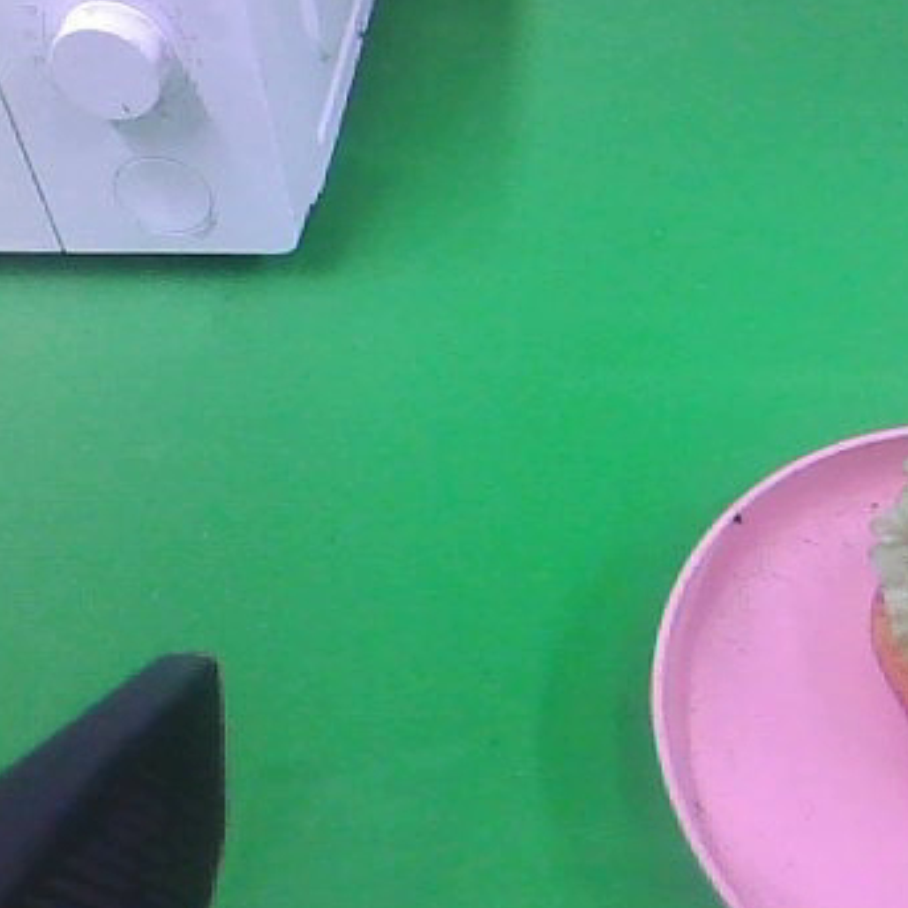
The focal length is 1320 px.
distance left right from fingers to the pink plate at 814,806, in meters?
0.062 right
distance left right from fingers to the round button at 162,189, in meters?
0.157 left
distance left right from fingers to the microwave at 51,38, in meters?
0.179 left
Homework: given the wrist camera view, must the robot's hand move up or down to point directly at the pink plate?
down
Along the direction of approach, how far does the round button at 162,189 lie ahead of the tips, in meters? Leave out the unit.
0.394
